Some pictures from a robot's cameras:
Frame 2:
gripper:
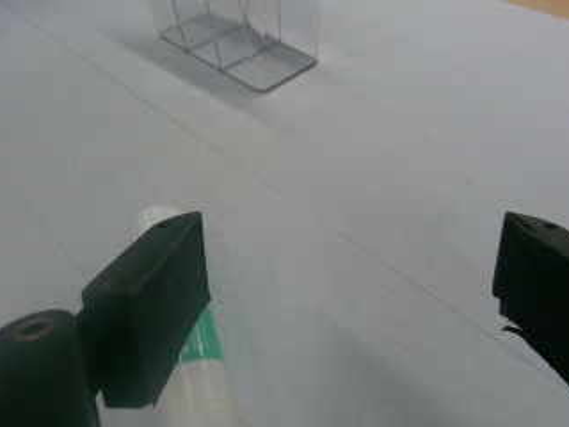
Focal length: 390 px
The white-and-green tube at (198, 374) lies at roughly 13 cm from the camera.
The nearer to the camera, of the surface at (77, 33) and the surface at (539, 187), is the surface at (539, 187).
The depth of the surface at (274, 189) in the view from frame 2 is 20 cm.
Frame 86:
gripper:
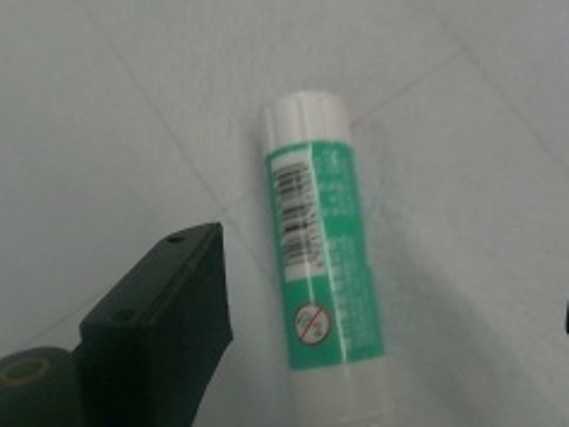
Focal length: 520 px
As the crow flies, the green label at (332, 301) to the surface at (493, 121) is 8 cm.
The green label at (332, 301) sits 13 cm from the camera.
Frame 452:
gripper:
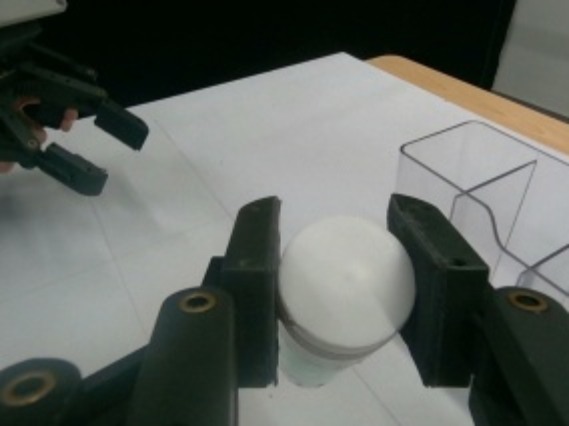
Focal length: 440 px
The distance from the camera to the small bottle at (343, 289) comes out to 8 cm.
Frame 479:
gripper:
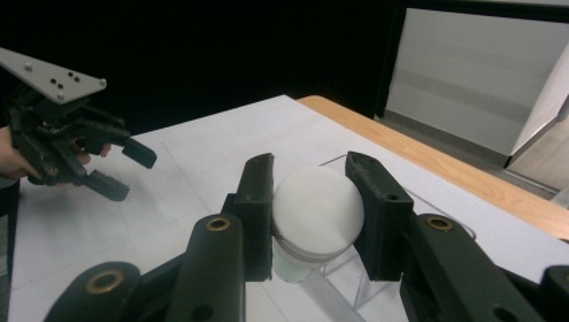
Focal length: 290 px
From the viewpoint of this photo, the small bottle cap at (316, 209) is 9 cm away.
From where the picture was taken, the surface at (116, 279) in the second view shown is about 16 cm away.
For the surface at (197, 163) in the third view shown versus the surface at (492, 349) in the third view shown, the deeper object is the surface at (197, 163) in the third view shown.
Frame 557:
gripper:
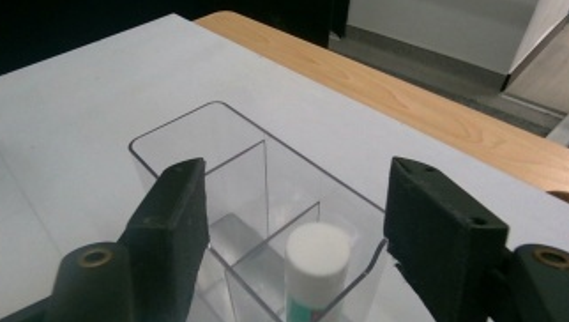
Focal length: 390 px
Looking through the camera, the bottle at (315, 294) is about 15 cm away.
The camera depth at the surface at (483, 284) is 7 cm.
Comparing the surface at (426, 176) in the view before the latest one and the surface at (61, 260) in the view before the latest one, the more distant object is the surface at (426, 176) in the view before the latest one.
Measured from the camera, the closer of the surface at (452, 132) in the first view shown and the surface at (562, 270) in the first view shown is the surface at (562, 270) in the first view shown.
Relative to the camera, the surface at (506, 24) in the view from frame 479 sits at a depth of 134 cm.
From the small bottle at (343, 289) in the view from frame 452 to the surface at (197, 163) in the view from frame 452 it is 35 cm.
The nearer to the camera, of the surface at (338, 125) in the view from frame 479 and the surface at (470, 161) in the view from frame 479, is the surface at (338, 125) in the view from frame 479.
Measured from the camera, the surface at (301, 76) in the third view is 57 cm away.
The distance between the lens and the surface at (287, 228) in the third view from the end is 34 cm.
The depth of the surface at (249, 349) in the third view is 8 cm.
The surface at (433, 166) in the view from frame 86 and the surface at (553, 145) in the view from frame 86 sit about 4 cm from each other.
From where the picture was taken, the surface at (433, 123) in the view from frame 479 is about 181 cm away.
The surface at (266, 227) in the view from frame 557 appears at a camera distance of 25 cm.
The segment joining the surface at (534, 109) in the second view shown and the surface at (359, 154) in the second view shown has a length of 6 cm.
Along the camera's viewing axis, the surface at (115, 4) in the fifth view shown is 93 cm out.
